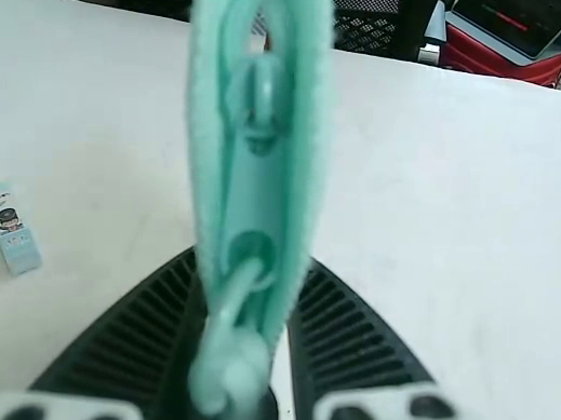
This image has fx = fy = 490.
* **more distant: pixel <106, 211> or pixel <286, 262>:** pixel <106, 211>
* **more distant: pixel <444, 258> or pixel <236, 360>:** pixel <444, 258>
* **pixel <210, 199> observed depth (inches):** 4
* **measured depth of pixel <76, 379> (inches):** 3
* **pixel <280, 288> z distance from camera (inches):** 4
